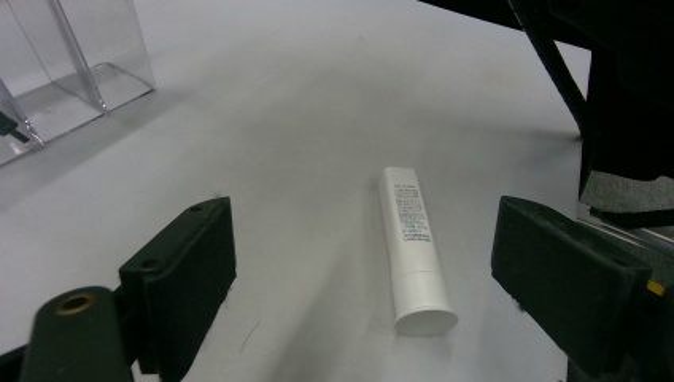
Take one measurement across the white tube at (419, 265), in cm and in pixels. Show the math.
Real span ≈ 8.8 cm
Opposite edges: (408, 168), (428, 334)
Apparent span = √((428 − 408)² + (334 − 168)²) = 167 px
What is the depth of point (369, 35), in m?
0.36
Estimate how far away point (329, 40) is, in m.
0.34
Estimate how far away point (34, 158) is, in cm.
19.6
